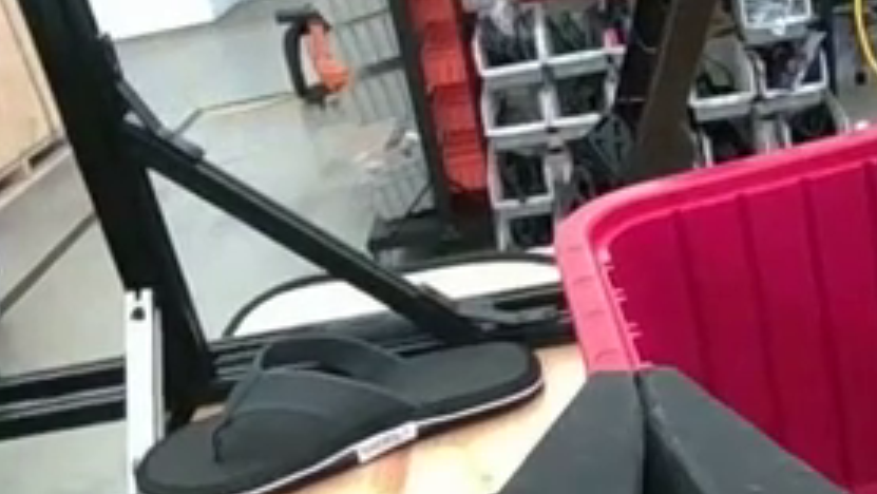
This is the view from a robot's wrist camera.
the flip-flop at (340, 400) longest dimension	9.8 inches
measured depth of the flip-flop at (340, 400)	27.1 inches
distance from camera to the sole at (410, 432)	27.1 inches
